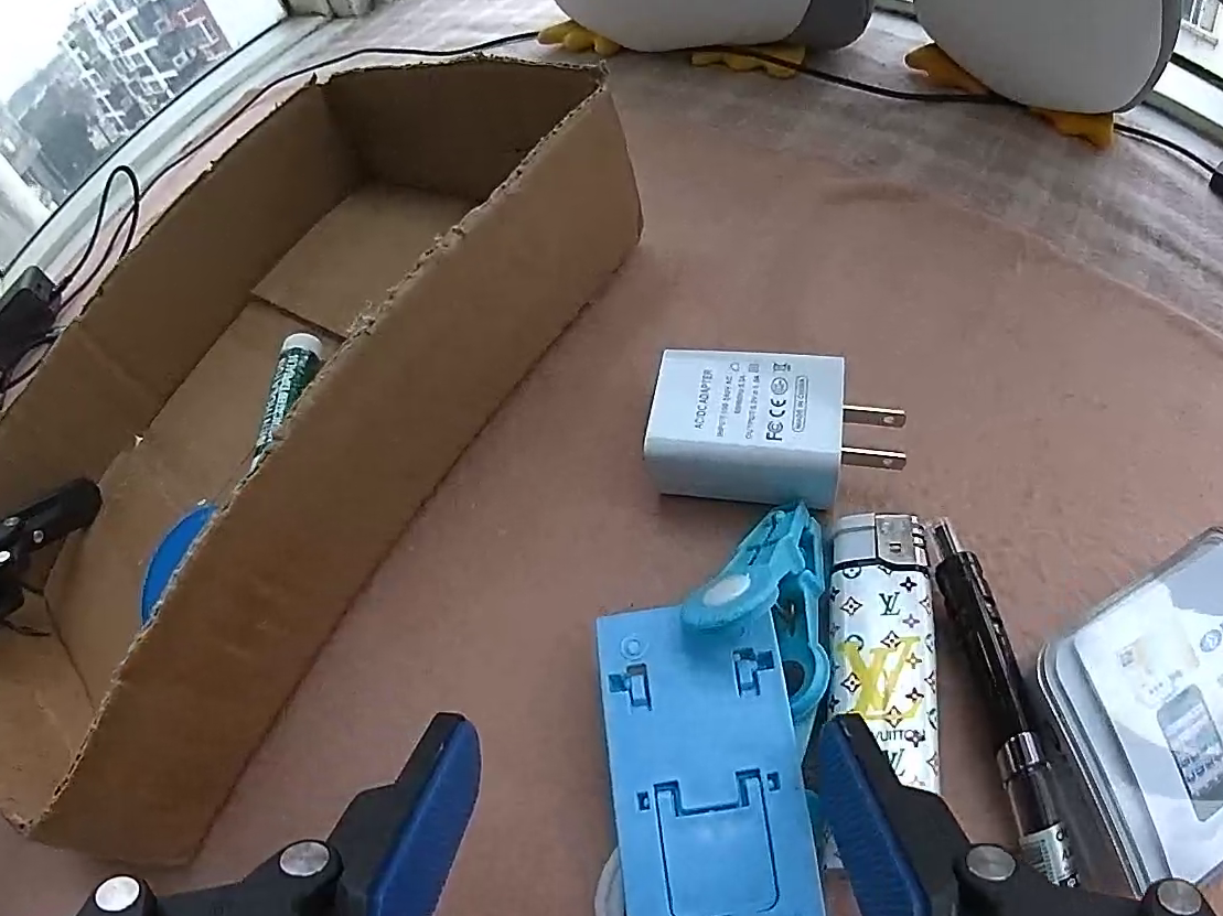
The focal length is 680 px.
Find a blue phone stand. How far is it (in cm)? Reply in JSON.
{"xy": [707, 778], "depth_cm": 12.5}
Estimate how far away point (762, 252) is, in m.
0.209
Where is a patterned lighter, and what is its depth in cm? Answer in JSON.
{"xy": [886, 656], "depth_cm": 13.5}
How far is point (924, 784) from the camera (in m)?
0.117
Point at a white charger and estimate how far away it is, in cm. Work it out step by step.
Location: (746, 422)
Endpoints: (770, 504), (783, 354)
Size in the image = √((783 - 770)² + (504 - 354)²) = 151 px
True size ≈ 3.8 cm
Distance from the camera = focal length × true size / size in the image = 680 × 3.8 / 151 = 17.1 cm
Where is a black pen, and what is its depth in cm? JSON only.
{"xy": [996, 668], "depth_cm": 13.3}
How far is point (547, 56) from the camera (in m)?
0.313
